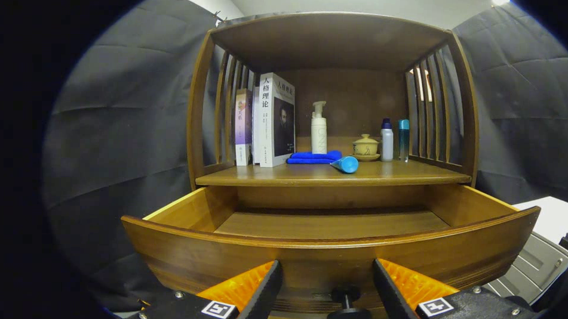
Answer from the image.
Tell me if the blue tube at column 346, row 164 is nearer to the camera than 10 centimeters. No.
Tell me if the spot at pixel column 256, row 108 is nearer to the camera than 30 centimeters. No.
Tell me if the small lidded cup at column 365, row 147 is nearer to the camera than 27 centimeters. No.
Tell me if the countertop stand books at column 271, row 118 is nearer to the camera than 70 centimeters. Yes.
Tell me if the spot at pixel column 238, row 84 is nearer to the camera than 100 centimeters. Yes.
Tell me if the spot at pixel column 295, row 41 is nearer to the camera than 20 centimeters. No.
